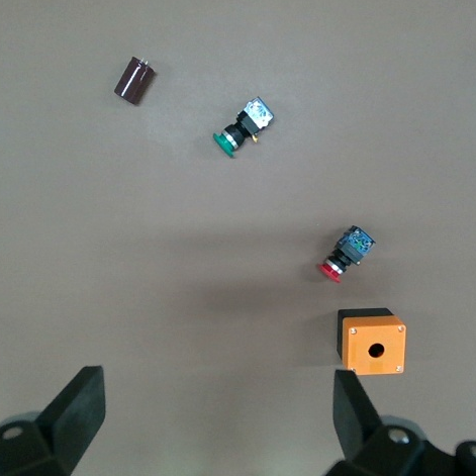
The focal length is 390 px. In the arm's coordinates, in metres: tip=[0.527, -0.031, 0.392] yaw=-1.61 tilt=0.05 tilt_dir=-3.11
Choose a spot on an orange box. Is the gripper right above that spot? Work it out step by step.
Orange box: pixel (372, 335)
Spot straight below the gripper: (236, 232)
Offset right in the picture ≈ 0.179 m
Offset up in the picture ≈ -0.134 m
Picture right, in the arm's axes = (cos(yaw), sin(yaw)) = (cos(-1.61), sin(-1.61)) = (-0.039, -0.999)
Picture up, in the arm's axes = (-sin(yaw), cos(yaw)) = (0.999, -0.039)
Move = offset right · picture right + offset up · picture up = 0.179 · (-0.039, -0.999) + (-0.134) · (0.999, -0.039) = (-0.141, -0.174) m
New position = tip + move = (0.527, -0.031) + (-0.141, -0.174) = (0.386, -0.205) m
Length of the move = √((-0.141)² + (-0.174)²) = 0.224 m
Lined up (within 0.02 m)? 0.224 ≥ 0.02, so no
